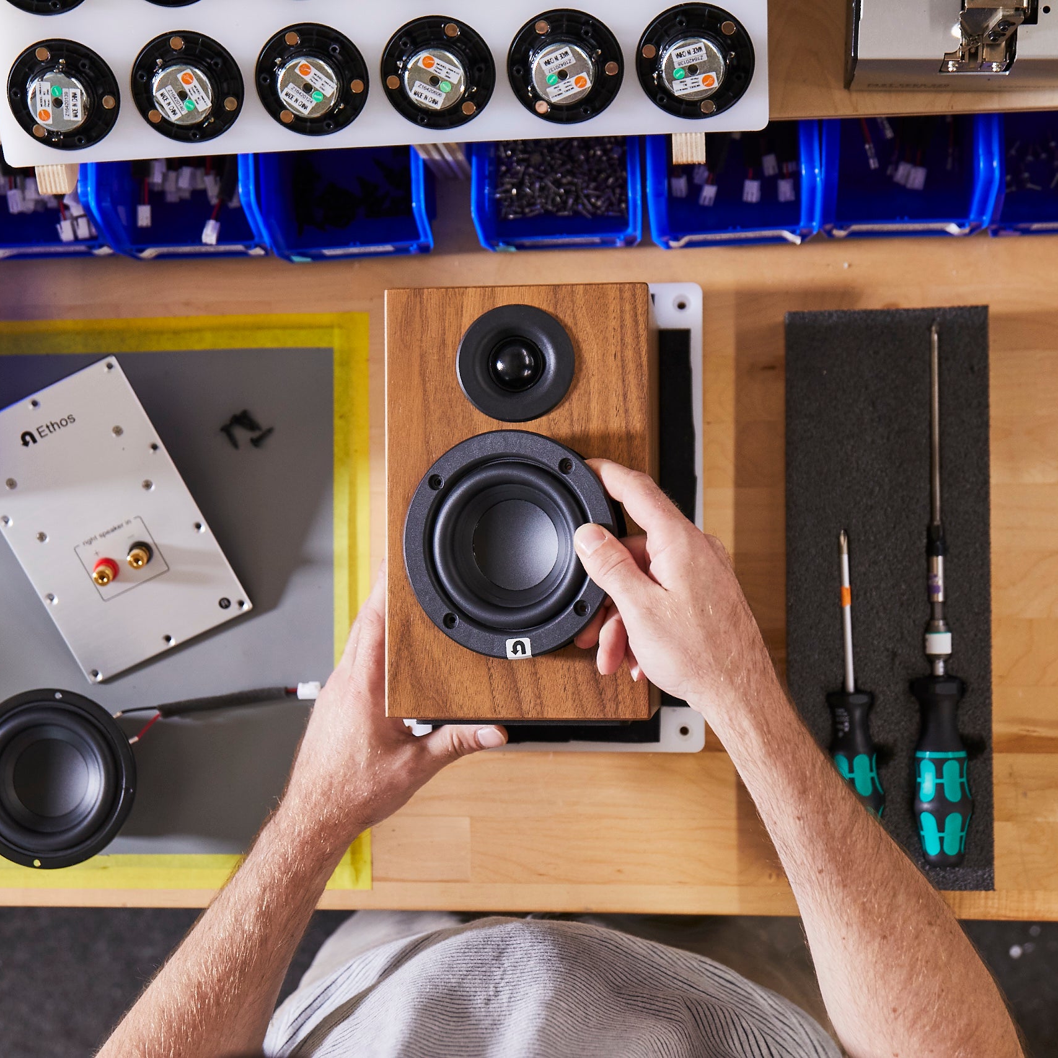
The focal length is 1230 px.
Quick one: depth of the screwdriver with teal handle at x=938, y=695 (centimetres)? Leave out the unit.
64.6
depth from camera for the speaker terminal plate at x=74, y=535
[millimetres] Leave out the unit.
689
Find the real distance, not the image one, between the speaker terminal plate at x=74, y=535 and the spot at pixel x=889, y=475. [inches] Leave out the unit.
17.7
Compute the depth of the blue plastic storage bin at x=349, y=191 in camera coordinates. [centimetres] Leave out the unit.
67.6
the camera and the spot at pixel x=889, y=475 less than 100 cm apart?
yes
